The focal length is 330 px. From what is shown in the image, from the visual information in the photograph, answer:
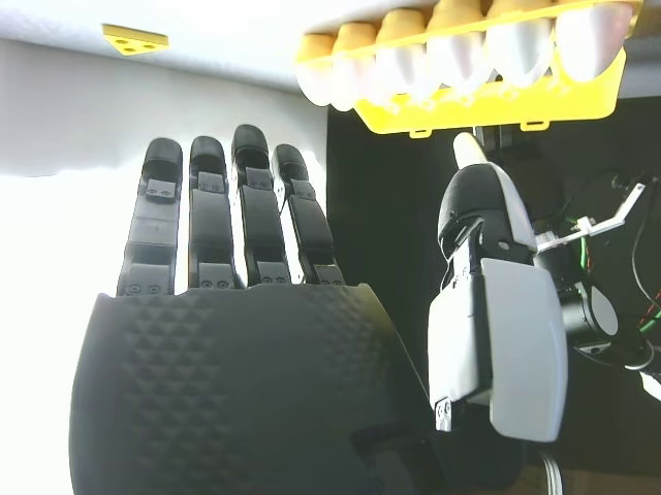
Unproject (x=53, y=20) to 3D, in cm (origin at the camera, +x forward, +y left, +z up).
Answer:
(26.3, 24.0, 20.3)

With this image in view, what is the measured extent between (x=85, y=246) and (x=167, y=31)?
0.786ft

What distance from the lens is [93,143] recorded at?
352 millimetres

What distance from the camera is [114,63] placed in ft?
1.19

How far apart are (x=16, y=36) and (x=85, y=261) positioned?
22.7 centimetres

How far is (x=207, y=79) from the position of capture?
43.7cm

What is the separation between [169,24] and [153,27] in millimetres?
19

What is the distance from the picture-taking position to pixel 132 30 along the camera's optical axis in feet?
0.94

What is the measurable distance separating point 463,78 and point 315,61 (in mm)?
130

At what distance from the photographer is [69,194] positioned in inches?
13.36

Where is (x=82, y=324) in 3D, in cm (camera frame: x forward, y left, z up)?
(35.5, 28.1, -7.5)

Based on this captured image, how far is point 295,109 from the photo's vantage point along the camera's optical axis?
0.54 meters

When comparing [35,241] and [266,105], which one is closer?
[35,241]

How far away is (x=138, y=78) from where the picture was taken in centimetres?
38.0

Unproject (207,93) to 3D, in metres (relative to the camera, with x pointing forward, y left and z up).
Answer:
(0.438, 0.172, 0.223)

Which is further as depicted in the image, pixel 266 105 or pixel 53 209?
pixel 266 105

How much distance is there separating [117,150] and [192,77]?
5.60 inches

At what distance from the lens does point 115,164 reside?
0.37m

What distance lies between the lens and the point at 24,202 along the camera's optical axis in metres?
0.32

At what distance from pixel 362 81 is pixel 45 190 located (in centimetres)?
33.6

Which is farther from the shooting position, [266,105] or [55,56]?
[266,105]
